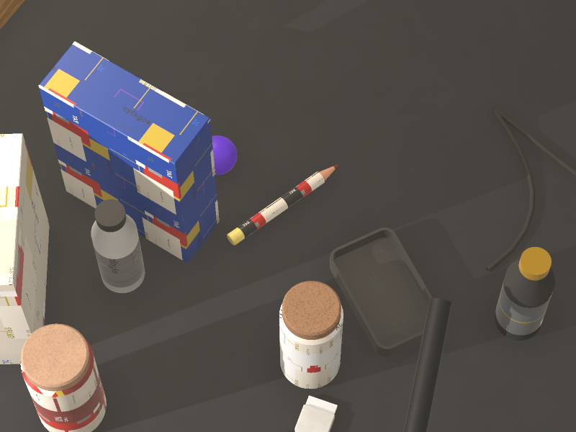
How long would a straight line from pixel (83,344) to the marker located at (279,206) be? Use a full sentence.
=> distance from pixel (83,344) to the marker located at (279,206) is roughly 0.31 m
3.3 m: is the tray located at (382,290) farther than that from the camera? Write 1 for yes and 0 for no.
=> 0
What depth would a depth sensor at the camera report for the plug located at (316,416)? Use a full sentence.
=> The plug located at (316,416) is at a depth of 1.71 m.
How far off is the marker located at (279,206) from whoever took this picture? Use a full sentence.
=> The depth at the marker located at (279,206) is 1.81 m.
